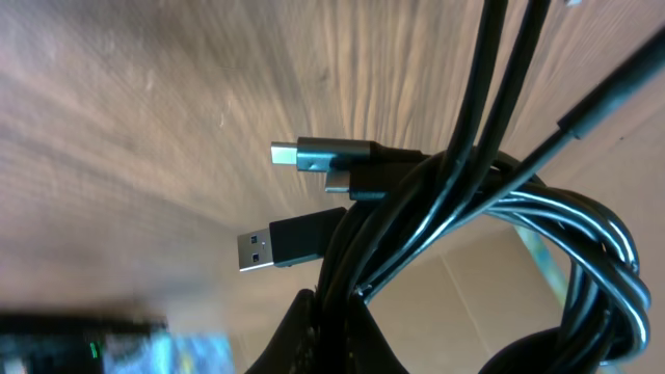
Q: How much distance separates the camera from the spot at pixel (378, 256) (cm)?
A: 9.3
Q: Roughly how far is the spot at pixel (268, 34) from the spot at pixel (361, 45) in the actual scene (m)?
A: 0.048
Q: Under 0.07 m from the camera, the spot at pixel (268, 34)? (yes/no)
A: No.
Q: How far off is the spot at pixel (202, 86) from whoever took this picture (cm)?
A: 15.6
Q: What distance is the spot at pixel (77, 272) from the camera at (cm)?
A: 27.0
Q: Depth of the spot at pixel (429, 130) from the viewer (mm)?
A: 269
